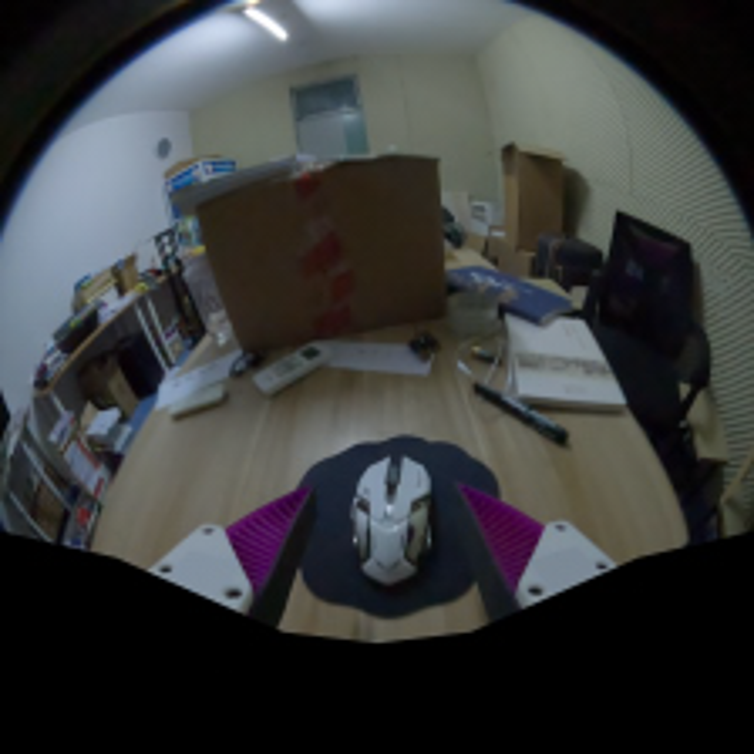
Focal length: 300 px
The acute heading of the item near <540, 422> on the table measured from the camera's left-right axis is 50 deg.
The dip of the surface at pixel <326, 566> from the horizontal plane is 1 deg.
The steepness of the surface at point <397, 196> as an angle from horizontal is 89 deg.
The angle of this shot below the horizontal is 37 deg.
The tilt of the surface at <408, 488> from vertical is 71 deg.
